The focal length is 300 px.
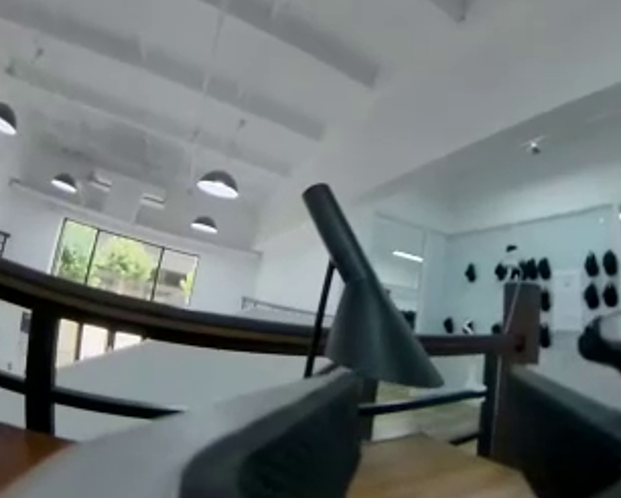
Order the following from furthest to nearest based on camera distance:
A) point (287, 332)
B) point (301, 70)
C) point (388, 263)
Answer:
point (388, 263) → point (301, 70) → point (287, 332)

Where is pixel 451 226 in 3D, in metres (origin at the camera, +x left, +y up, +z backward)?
(-2.136, 0.331, -4.351)

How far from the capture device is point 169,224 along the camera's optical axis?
671.0 centimetres

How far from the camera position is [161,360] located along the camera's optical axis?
2.017m

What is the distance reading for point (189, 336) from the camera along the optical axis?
2.387 feet

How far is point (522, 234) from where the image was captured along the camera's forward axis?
3214 mm

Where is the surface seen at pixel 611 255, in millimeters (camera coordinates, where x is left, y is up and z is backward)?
(-2998, -137, -2120)

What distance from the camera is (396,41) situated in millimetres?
2767

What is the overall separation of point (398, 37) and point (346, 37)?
0.591 m

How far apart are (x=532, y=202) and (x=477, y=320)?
5.805 feet

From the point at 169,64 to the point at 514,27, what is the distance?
425.7 centimetres

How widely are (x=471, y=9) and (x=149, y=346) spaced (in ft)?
11.964

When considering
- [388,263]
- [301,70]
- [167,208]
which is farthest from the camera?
[167,208]

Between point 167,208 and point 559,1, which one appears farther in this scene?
point 167,208

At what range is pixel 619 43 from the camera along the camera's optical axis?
84.1cm

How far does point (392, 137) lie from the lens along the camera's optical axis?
2855mm

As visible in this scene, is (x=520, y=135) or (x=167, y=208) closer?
(x=520, y=135)

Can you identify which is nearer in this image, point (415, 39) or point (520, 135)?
point (520, 135)

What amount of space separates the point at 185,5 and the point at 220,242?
16.122 ft

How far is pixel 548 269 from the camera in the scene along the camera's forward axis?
9.180 ft

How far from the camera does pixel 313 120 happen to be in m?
4.563

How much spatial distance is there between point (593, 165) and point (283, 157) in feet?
16.093

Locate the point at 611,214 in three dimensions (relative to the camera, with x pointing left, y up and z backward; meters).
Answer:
(-3.088, 0.316, -2.155)
